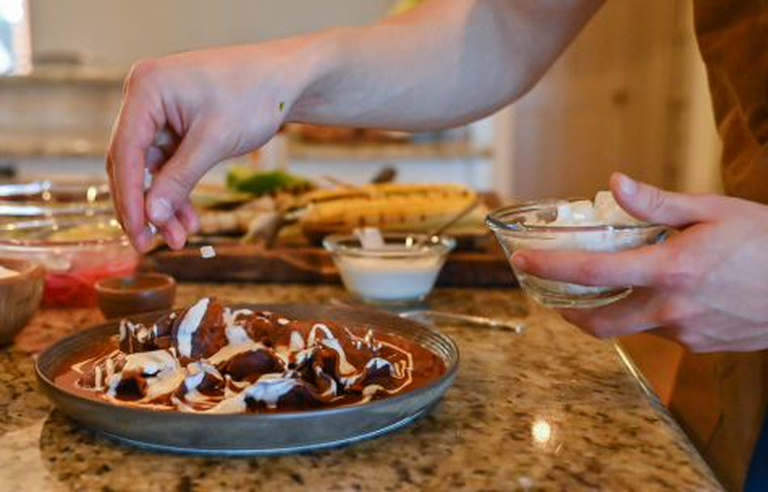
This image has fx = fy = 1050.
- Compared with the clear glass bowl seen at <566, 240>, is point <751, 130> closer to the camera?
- no
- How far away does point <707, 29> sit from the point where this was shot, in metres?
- approx. 0.870 m
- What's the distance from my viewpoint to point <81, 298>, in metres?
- approx. 0.944 m
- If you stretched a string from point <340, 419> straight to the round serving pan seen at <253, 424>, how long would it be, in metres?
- approx. 0.049 m
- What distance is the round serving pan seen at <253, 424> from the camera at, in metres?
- approx. 0.584 m
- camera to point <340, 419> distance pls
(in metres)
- approx. 0.593 m
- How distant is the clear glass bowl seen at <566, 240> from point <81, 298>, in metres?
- approx. 0.489 m
